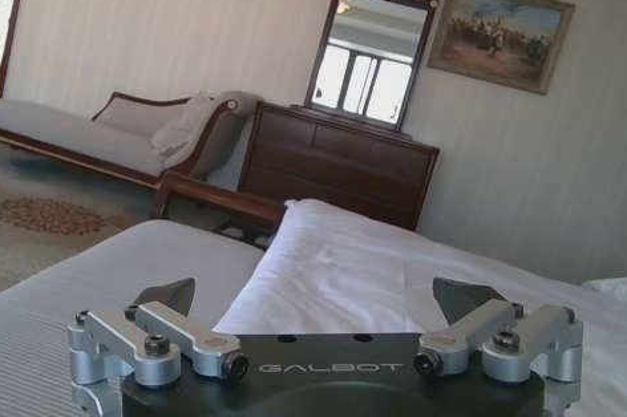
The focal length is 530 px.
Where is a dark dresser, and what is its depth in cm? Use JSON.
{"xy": [338, 164], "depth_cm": 327.2}
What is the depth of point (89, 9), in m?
3.921
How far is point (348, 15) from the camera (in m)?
3.597
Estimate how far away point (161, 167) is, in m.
3.189
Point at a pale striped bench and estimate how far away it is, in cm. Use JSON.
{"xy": [20, 323], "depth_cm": 96.3}
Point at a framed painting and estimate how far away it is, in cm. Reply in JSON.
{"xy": [504, 36], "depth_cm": 348.7}
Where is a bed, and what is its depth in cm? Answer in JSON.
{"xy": [391, 268], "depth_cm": 126.0}
